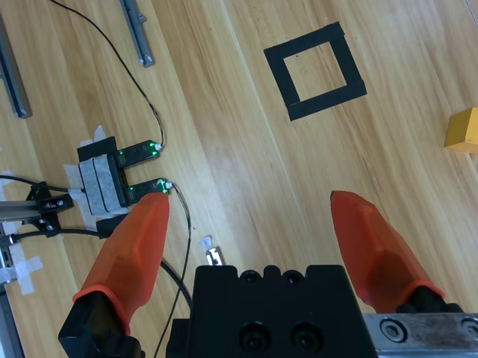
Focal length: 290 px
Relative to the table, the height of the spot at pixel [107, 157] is 1.9 cm.
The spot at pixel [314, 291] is 30.0 cm above the table.
